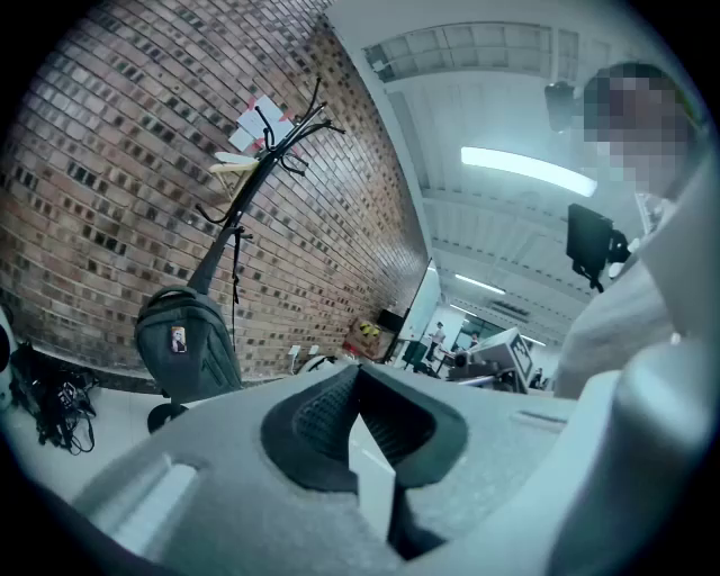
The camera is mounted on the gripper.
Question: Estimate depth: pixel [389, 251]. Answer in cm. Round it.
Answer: 206 centimetres from the camera.

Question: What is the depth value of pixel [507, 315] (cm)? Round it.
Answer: About 380 centimetres.

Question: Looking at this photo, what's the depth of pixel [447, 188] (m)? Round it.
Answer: 2.13 metres.

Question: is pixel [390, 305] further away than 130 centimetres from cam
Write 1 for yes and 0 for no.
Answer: 1

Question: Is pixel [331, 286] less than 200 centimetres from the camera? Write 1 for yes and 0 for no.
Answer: 1

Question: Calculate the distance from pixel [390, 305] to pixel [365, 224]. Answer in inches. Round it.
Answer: Looks like 62 inches.

